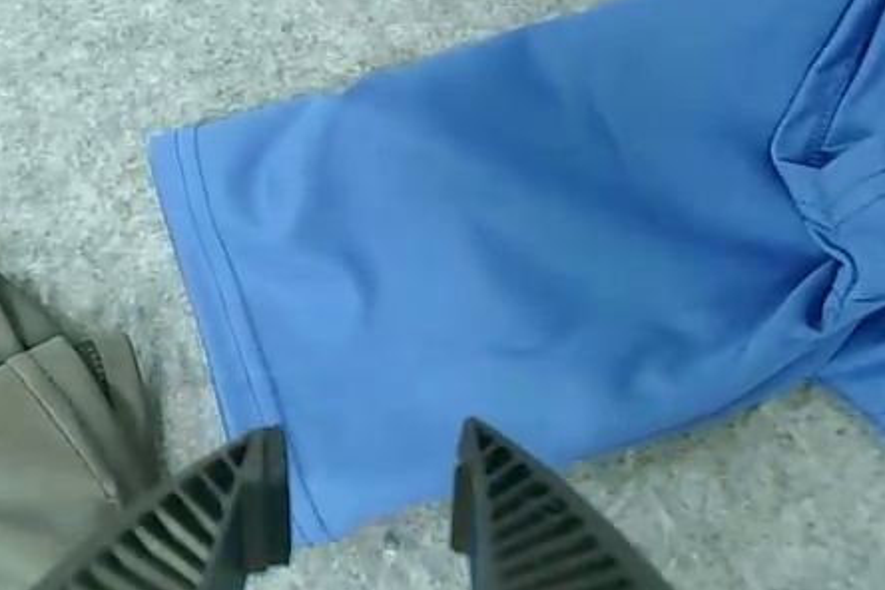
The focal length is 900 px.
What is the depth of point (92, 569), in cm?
9.9
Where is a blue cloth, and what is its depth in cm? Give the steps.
Pixel: (589, 232)
Endpoints: (561, 16), (673, 430)
Span in the image = √((673 - 561)² + (430 - 16)²) = 429 px
True span ≈ 14.6 cm
Depth = focal length × true span / span in the image = 900 × 14.6 / 429 = 30.6 cm
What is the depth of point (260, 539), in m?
0.121
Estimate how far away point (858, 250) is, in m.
0.272
